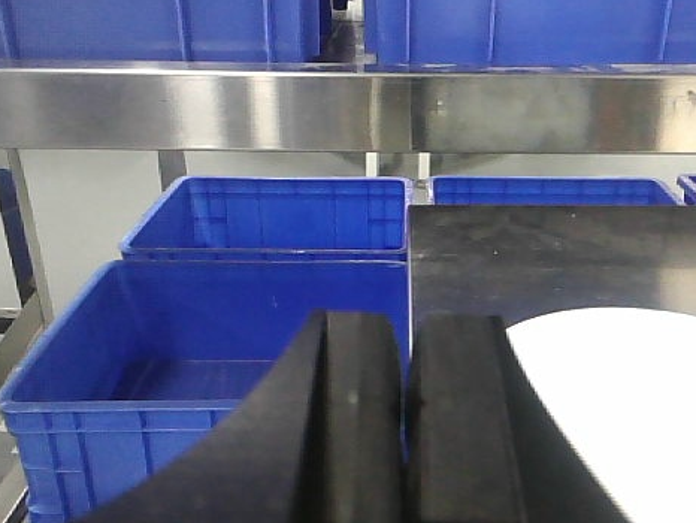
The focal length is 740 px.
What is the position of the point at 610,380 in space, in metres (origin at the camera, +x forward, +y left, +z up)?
(0.344, -0.121, -0.055)

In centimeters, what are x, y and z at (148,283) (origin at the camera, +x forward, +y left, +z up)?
(109.7, 28.9, -3.0)

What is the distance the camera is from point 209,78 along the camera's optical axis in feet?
1.72

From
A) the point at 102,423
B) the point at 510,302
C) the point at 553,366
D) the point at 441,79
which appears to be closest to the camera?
the point at 553,366

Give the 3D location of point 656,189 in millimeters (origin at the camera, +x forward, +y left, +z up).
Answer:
(1322, -562, 132)

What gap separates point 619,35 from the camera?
0.55 metres

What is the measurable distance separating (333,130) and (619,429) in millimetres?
296

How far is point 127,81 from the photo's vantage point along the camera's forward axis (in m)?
0.52

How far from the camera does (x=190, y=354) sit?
1085mm

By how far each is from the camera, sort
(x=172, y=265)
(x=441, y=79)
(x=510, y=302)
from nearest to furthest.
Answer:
1. (x=510, y=302)
2. (x=441, y=79)
3. (x=172, y=265)

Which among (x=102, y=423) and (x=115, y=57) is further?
(x=102, y=423)

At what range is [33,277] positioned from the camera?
4.287ft

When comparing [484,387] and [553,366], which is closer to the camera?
[484,387]

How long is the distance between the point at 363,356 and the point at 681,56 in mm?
554

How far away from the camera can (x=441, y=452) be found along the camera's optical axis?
3.34 inches

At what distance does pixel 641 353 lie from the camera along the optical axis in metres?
0.36

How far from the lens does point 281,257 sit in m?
1.04

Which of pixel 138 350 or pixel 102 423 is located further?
pixel 138 350

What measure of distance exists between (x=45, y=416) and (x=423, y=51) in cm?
57.2

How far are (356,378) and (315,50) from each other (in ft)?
1.70

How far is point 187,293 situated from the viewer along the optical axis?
3.517ft

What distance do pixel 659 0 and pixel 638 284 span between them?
248mm

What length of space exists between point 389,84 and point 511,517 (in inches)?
18.47
